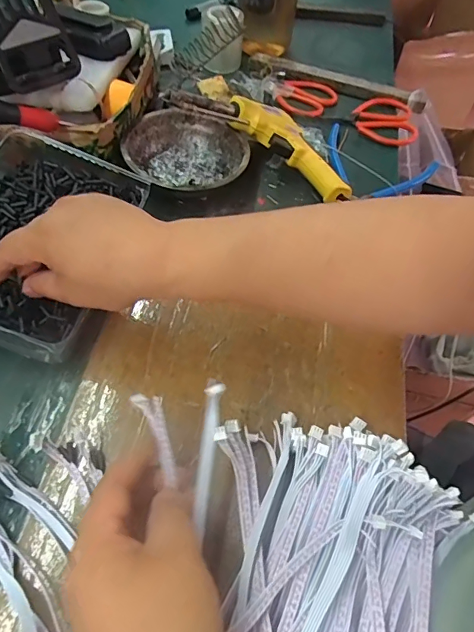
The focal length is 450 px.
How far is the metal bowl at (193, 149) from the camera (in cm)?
48.5
